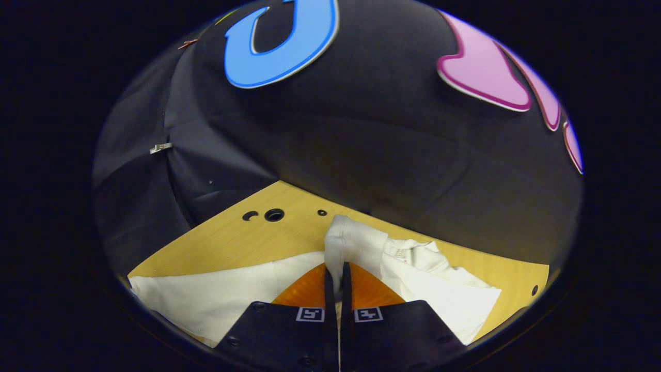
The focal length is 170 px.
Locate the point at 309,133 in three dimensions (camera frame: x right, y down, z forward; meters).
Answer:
(-0.039, -0.115, 0.274)

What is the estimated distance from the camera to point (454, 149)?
0.165 meters

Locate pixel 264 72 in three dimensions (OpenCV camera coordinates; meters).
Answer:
(-0.113, -0.227, 0.193)

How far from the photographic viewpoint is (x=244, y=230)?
34.7 centimetres

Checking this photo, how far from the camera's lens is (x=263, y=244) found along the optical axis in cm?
31.7

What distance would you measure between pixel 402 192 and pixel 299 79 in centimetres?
27.1

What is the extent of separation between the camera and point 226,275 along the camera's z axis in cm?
23.2

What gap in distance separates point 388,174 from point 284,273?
0.263 meters

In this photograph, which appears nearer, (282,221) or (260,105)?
(260,105)

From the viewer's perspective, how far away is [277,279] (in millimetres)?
241

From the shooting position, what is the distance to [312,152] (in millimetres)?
309

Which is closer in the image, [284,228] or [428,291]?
[428,291]

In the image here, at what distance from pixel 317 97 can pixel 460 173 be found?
0.245 m

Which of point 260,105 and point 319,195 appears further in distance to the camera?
point 319,195

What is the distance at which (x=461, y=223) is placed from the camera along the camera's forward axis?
9.40 inches

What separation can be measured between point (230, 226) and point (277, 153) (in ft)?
0.792

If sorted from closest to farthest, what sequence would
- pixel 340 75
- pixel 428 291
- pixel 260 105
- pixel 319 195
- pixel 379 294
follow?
pixel 379 294
pixel 340 75
pixel 428 291
pixel 260 105
pixel 319 195

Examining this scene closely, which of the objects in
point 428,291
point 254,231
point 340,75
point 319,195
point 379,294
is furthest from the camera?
point 319,195

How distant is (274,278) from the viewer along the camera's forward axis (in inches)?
9.51

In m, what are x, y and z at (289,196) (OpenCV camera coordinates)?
(-0.121, 0.018, 0.463)

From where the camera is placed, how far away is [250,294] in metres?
0.208

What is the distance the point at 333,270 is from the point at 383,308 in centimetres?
6.4

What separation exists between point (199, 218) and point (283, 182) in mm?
499
